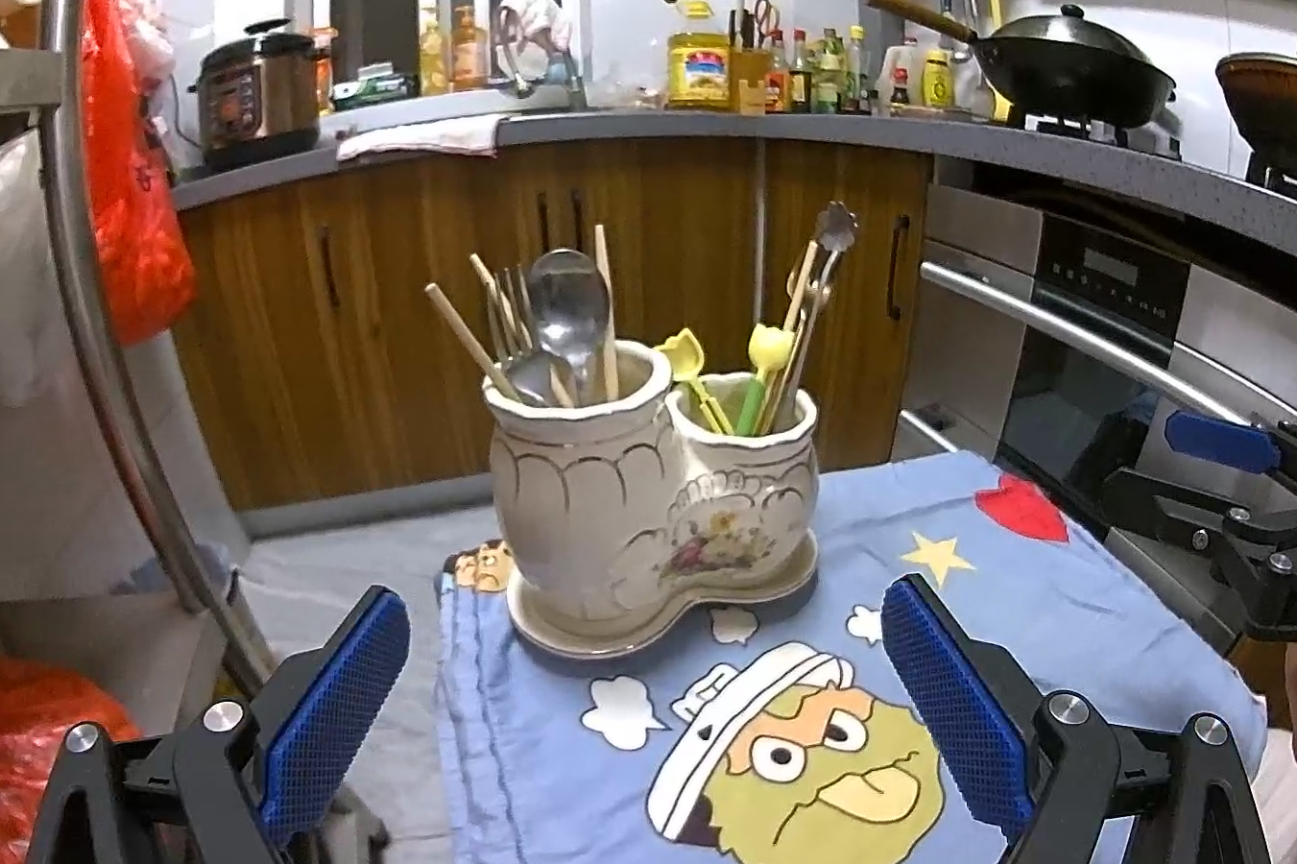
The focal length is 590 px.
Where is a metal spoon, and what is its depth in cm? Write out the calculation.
Pixel: (569, 298)
Endpoints: (535, 332), (608, 321)
Size in pixels = √((608 - 535)² + (332 - 321)²) = 74 px
Actual size ≈ 3.5 cm
Depth = focal length × actual size / size in pixels = 590 × 3.5 / 74 = 27.9 cm
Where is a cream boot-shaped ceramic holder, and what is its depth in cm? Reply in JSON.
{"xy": [634, 515], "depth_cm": 25.3}
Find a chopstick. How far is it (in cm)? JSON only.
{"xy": [500, 375], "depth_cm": 25.7}
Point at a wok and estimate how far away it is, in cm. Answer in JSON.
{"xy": [1066, 63], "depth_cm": 55.4}
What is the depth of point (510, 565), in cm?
35.9
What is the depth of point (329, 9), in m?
1.185
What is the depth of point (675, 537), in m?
0.275
